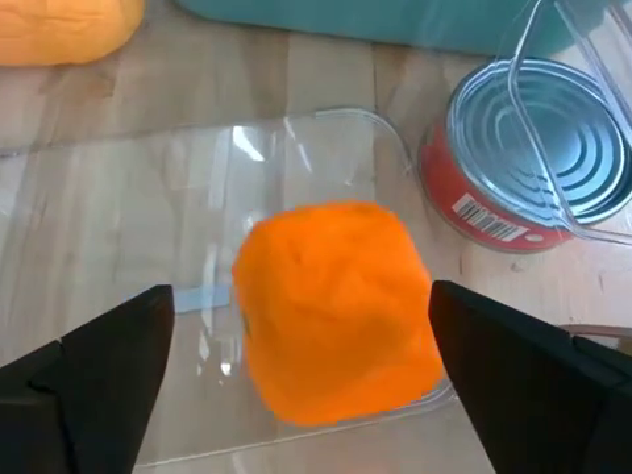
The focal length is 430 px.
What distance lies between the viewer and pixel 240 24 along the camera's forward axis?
0.761 ft

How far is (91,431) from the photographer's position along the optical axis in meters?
0.063

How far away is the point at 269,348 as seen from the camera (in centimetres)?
13.3

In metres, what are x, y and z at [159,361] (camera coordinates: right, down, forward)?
(-0.034, 0.027, 0.091)

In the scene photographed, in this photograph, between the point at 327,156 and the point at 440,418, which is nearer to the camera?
the point at 440,418

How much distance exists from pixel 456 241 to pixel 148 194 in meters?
0.145

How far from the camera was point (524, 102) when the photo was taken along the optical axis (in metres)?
0.203

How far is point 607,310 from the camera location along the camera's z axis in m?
0.204

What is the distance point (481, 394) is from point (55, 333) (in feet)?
0.533

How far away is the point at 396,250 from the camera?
5.47 inches

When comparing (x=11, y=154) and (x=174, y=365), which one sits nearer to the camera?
(x=174, y=365)

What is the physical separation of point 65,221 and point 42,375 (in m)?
0.150

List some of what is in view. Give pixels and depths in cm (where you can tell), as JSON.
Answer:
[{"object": "orange", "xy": [339, 310], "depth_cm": 13.0}, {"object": "red-labelled can", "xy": [485, 145], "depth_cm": 20.0}, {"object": "clear container", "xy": [116, 237]}]

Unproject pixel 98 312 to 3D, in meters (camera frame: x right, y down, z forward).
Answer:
(-0.093, 0.032, 0.174)

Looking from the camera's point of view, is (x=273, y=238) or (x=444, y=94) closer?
(x=273, y=238)

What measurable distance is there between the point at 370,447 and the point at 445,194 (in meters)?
0.112

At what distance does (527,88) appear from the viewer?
0.202 m

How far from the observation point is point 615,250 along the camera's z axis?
215 mm
